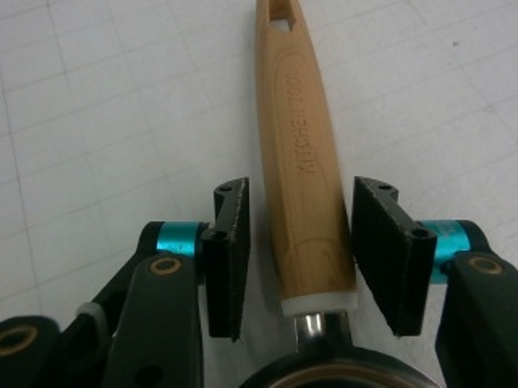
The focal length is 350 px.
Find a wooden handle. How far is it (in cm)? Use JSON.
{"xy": [309, 227], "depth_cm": 9.2}
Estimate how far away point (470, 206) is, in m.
0.114
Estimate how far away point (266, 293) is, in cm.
10.5
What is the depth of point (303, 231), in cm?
9.4
